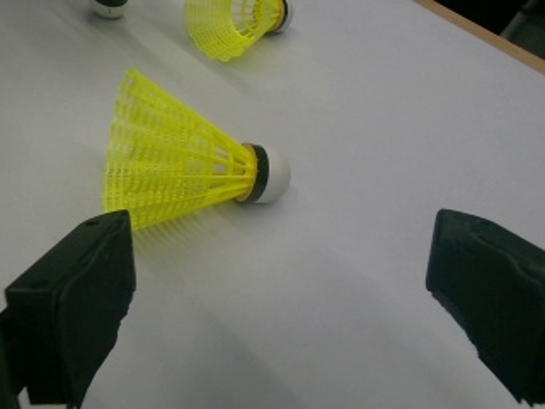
What's the range from the camera to pixel <14, 33>?
Answer:
about 0.215 meters
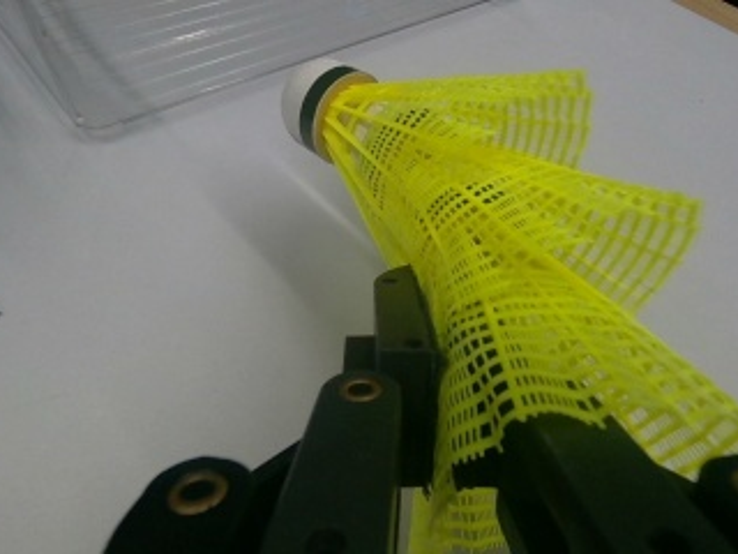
What's the range from the camera to pixel <28, 231>?
Answer:
about 0.157 meters
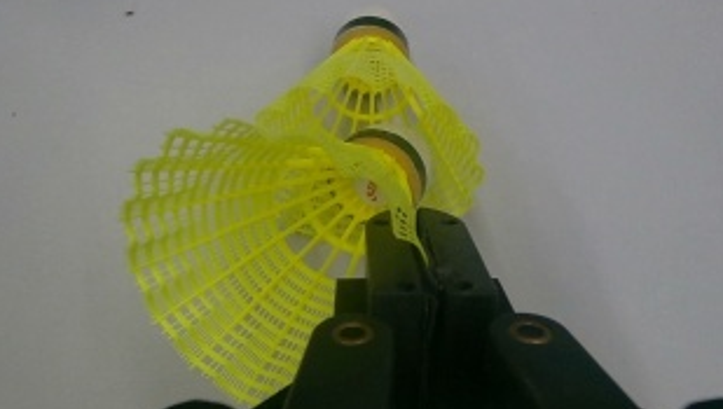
What's the range from the camera to pixel <186, 368>?
Answer:
about 0.144 meters
